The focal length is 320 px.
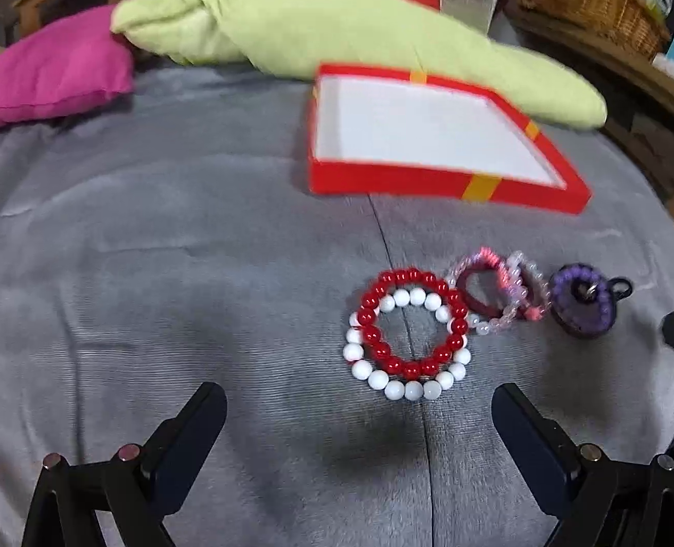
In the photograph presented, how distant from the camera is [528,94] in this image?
15.07 inches

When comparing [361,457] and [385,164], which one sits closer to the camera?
[361,457]

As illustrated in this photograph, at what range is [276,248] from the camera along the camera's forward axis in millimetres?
195

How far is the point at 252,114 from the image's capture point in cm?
31.9

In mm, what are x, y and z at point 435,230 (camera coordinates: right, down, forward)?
(69, -31, 214)

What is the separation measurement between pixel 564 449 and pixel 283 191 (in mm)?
227

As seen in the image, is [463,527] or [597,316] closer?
[463,527]

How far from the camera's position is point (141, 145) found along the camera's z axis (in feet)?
0.93

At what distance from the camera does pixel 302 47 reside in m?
0.34

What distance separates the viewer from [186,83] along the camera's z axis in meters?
0.39

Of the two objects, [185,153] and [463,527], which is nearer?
[463,527]

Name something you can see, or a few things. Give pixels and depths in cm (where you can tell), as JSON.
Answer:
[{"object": "grey blanket", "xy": [201, 277], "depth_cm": 17.8}, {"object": "pink cushion", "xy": [48, 76]}, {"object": "open red box", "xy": [434, 183], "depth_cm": 22.3}, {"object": "red bead bracelet", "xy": [412, 320]}, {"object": "green pillow", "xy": [335, 29], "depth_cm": 33.1}, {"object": "white bead bracelet", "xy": [402, 388]}]

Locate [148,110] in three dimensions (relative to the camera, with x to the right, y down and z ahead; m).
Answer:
(-0.281, -0.245, 0.362)

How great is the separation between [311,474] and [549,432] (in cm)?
10.3

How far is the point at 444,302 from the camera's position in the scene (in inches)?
6.74

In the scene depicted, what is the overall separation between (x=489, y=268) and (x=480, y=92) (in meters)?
0.36

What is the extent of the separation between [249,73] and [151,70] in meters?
0.17

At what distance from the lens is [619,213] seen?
0.27 m
